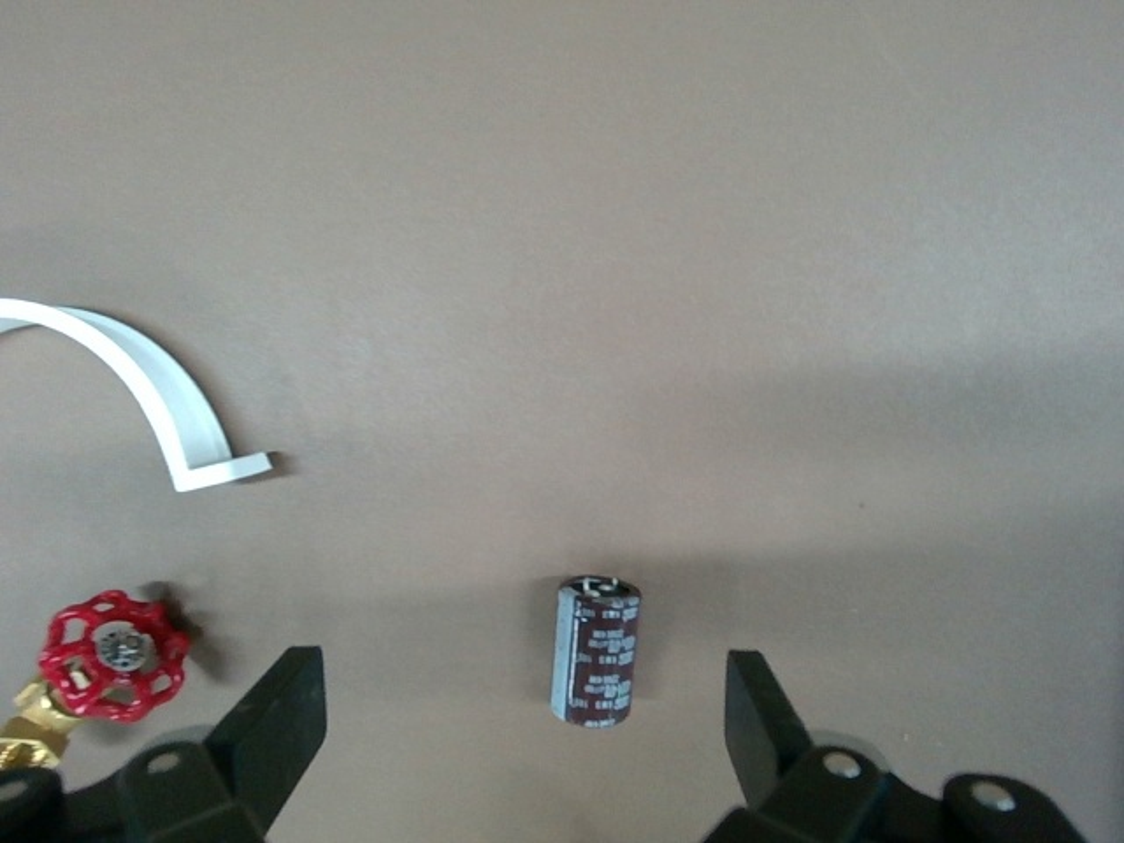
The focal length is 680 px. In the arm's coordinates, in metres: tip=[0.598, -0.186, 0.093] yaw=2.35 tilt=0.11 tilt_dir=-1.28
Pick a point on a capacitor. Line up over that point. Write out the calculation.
Capacitor: at (599, 606)
Where the gripper would land: (560, 598)
Offset right in the image ~ 0.014 m
Offset up in the image ~ -0.001 m
Image right, in the arm's axes = (cos(yaw), sin(yaw)) = (cos(2.35), sin(2.35)) = (-0.703, 0.711)
Image up, in the arm's axes = (-sin(yaw), cos(yaw)) = (-0.711, -0.703)
Move = offset right * image right + offset up * image up = 0.014 * (-0.703, 0.711) + (-0.001) * (-0.711, -0.703) = (-0.009, 0.011) m
Goal = tip + move = (0.598, -0.186) + (-0.009, 0.011) = (0.589, -0.175) m
Distance to move = sqrt((-0.009)**2 + 0.011**2) = 0.014 m
Lined up before the move (within 0.02 m)? 0.014 < 0.02, so yes
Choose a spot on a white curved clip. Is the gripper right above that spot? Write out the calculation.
White curved clip: at (201, 461)
Where the gripper would land: (560, 598)
Offset right in the image ~ -0.137 m
Offset up in the image ~ 0.049 m
Image right, in the arm's axes = (cos(yaw), sin(yaw)) = (cos(2.35), sin(2.35)) = (-0.703, 0.711)
Image up, in the arm's axes = (-sin(yaw), cos(yaw)) = (-0.711, -0.703)
Move = offset right * image right + offset up * image up = -0.137 * (-0.703, 0.711) + 0.049 * (-0.711, -0.703) = (0.061, -0.132) m
Goal = tip + move = (0.598, -0.186) + (0.061, -0.132) = (0.659, -0.318) m
Distance to move = sqrt(0.061**2 + (-0.132)**2) = 0.145 m
Lined up (within 0.02 m)? 0.145 >= 0.02, so no
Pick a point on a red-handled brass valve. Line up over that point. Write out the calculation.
Red-handled brass valve: at (111, 659)
Where the gripper would land: (560, 598)
Offset right in the image ~ -0.165 m
Offset up in the image ~ -0.023 m
Image right, in the arm's axes = (cos(yaw), sin(yaw)) = (cos(2.35), sin(2.35)) = (-0.703, 0.711)
Image up, in the arm's axes = (-sin(yaw), cos(yaw)) = (-0.711, -0.703)
Move = offset right * image right + offset up * image up = -0.165 * (-0.703, 0.711) + (-0.023) * (-0.711, -0.703) = (0.132, -0.101) m
Goal = tip + move = (0.598, -0.186) + (0.132, -0.101) = (0.730, -0.287) m
Distance to move = sqrt(0.132**2 + (-0.101)**2) = 0.166 m
Lined up before the move (within 0.02 m)? 0.166 >= 0.02, so no
